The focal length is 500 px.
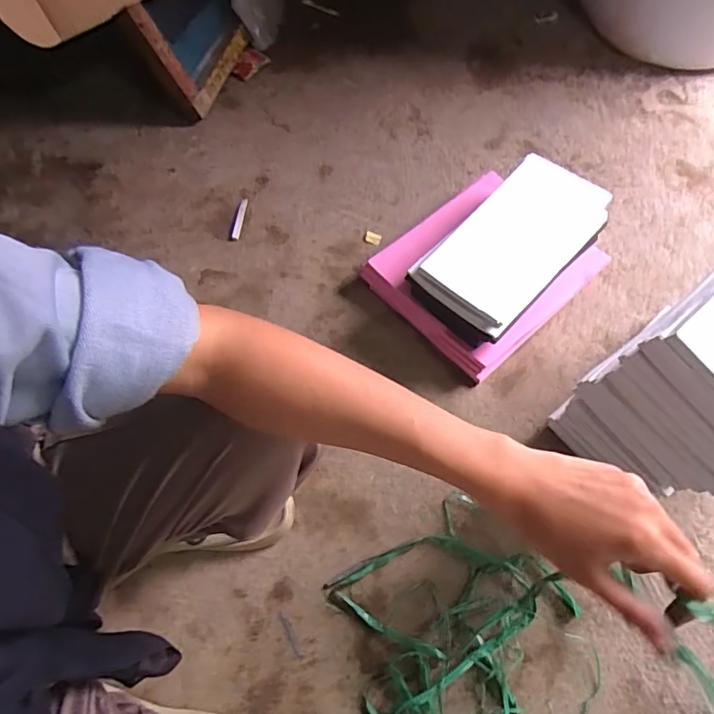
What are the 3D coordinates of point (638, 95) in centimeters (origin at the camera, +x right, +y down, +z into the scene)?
(58.2, -54.1, 102.9)

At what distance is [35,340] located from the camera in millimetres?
216

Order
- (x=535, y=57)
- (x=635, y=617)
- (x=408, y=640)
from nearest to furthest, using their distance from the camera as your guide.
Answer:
1. (x=635, y=617)
2. (x=408, y=640)
3. (x=535, y=57)

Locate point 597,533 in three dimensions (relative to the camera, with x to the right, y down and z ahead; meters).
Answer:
(0.136, 0.099, 0.281)

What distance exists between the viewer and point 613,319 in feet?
2.61

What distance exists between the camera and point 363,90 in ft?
3.42

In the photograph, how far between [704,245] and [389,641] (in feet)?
2.69

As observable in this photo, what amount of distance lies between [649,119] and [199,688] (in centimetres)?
122.8

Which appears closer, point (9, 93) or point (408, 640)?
point (408, 640)

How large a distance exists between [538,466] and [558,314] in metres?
0.55

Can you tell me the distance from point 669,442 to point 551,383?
0.765 feet

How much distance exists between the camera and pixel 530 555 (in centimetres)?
63.7

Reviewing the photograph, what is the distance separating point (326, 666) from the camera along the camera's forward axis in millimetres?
598

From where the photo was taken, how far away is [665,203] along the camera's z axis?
2.961ft

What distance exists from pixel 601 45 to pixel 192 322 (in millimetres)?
1220

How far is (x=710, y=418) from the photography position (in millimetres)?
435

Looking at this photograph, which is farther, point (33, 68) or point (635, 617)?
point (33, 68)

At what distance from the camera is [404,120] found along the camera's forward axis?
39.35 inches

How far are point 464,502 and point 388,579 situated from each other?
0.14 meters

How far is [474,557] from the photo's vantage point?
0.64 metres

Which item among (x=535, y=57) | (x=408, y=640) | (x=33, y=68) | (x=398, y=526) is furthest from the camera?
(x=535, y=57)

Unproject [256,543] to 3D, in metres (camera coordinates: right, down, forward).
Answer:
(-0.130, 0.242, 0.645)

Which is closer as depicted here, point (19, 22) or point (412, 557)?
point (412, 557)
